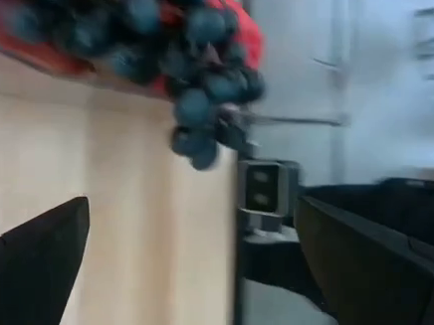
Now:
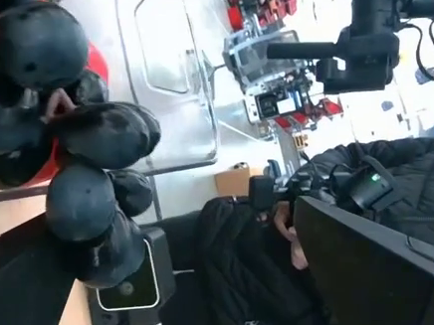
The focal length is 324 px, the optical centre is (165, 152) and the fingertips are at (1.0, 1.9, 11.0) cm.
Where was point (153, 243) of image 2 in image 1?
[284, 169]
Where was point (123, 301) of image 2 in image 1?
[254, 205]
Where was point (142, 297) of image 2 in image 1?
[267, 206]
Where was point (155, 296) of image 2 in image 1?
[276, 207]
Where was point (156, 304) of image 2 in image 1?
[279, 216]
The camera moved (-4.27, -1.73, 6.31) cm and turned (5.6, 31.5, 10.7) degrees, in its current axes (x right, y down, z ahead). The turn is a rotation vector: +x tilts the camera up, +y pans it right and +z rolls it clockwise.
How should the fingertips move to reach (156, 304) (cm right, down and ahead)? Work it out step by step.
In image 1: (279, 216)
Lens distortion: small
Corrected for the turn = (279, 216) rotated by (-5.6, -31.5, -10.7) degrees = (110, 241)
Shift in y = 241 - 304 = -63 px
Pixels from centre = 241 - 152 = 89 px
Depth = (focal length * move down - pixels from centre * move ahead) / shift = (324 * (-1.73) - 89 * 6.31) / (-63) = (-560.52 - 561.59) / (-63) = -1122.11 / (-63) = 17.8 cm
Right of the camera = (x - centre x) * depth / focal length = (156 - 165) * 17.8 / 324 = -0.5 cm
Down from the camera = (y - centre y) * depth / focal length = (304 - 152) * 17.8 / 324 = 8.4 cm
From the fingertips = (right, down, depth) - fingertips = (-0.5, 8.4, 17.8) - (1.0, 1.9, 11.0) = (-1.5, 6.5, 6.8) cm
Between the fingers? no
